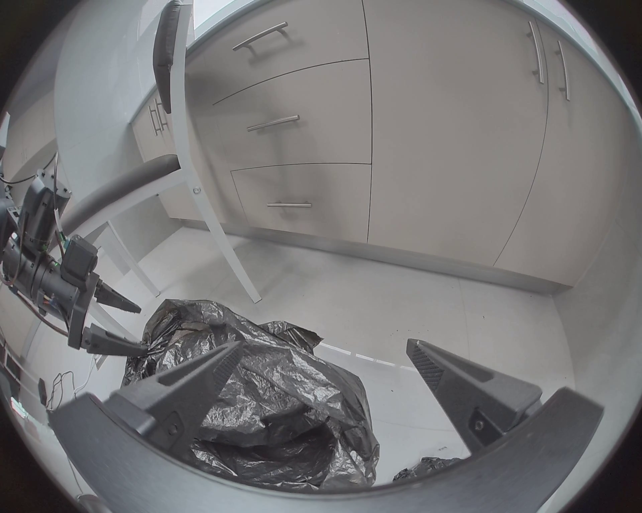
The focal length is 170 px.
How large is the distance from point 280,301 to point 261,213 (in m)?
0.30

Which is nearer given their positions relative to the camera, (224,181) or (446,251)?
(446,251)

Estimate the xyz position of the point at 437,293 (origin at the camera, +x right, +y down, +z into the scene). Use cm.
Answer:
(36.1, 11.2, 46.3)

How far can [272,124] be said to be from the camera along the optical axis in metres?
0.34

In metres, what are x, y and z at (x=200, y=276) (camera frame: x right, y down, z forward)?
(-0.486, 0.082, 0.620)

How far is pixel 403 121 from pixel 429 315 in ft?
1.54

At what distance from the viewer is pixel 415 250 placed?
0.43 meters

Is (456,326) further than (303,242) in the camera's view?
No

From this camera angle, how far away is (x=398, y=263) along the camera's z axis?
56.2 centimetres

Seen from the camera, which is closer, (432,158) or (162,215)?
(432,158)

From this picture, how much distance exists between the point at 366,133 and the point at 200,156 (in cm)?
59.1

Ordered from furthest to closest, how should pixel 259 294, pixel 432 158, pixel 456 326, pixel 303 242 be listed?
pixel 303 242 > pixel 259 294 > pixel 456 326 > pixel 432 158

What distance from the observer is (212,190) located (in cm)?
59.4

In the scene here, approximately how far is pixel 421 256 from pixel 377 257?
0.485 ft

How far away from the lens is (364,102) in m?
0.26

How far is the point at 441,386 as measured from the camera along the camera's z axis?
55 millimetres

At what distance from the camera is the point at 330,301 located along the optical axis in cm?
49.2

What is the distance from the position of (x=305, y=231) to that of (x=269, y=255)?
21.8cm

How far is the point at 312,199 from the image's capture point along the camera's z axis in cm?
46.5

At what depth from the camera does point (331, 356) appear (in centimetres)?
36.9

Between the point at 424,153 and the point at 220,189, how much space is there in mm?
652

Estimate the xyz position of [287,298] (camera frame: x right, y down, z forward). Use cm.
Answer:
(-9.9, 12.6, 51.5)

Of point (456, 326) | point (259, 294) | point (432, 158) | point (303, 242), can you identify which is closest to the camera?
point (432, 158)
